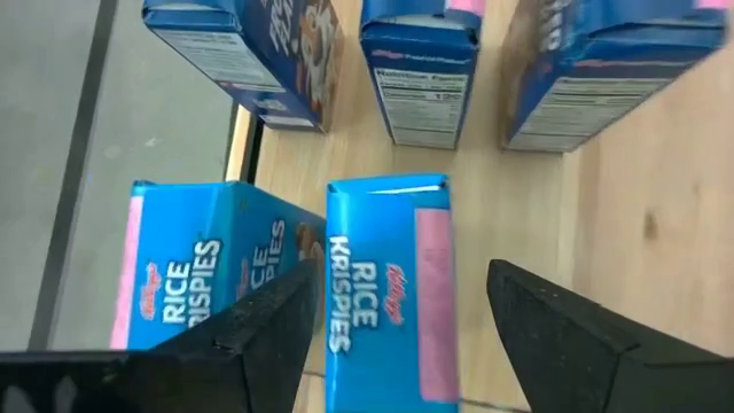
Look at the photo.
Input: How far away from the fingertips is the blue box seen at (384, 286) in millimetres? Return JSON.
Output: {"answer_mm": 7}
